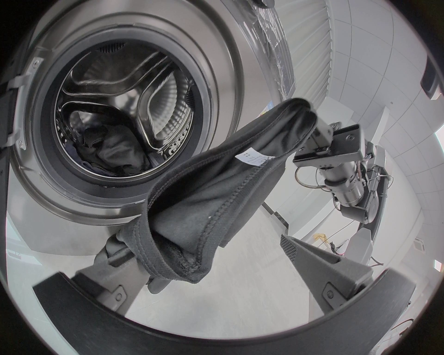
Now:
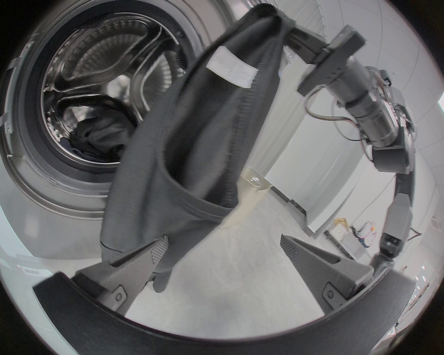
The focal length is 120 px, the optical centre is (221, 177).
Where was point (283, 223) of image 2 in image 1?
[264, 234]
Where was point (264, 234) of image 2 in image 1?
[245, 243]
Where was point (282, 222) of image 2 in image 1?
[263, 233]
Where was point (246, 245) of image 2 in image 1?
[226, 253]
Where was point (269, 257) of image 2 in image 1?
[246, 266]
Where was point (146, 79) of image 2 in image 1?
[153, 95]
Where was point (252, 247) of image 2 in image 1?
[232, 255]
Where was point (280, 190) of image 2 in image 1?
[266, 202]
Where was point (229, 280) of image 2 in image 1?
[209, 282]
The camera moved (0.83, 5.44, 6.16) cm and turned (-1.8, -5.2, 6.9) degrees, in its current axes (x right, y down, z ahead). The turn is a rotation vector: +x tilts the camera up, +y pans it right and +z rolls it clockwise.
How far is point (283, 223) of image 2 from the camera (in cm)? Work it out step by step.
Same point in image 1: (264, 234)
Lens distortion: too large to triangulate
Depth by eye ~ 124.0 cm
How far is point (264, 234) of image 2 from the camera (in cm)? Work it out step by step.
Same point in image 1: (245, 243)
Lens distortion: too large to triangulate
Depth by eye ~ 89.3 cm
